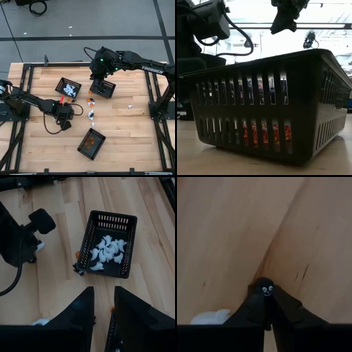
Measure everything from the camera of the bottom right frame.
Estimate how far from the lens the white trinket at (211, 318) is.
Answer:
10.1 cm.
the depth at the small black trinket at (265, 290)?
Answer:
9.5 cm.
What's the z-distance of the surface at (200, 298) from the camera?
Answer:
10.1 cm.
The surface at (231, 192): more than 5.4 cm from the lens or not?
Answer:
Yes.
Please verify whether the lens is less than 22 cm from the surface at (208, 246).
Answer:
Yes.
